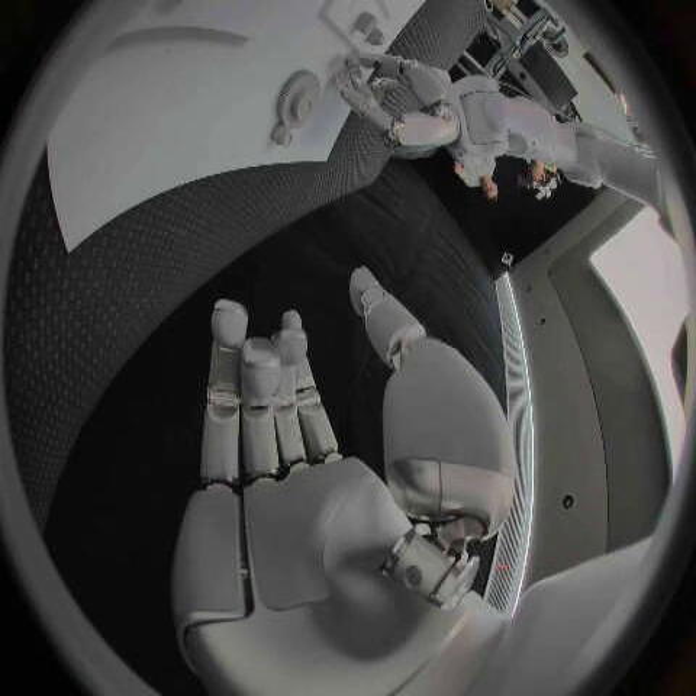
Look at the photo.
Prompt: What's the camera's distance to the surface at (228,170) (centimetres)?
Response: 15.7

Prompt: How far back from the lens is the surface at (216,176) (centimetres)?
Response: 15.3

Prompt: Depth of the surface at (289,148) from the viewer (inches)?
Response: 8.3

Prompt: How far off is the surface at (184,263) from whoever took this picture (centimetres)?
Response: 19.1

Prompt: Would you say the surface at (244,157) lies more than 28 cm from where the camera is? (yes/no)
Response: no

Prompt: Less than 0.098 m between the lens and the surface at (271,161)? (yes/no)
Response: no

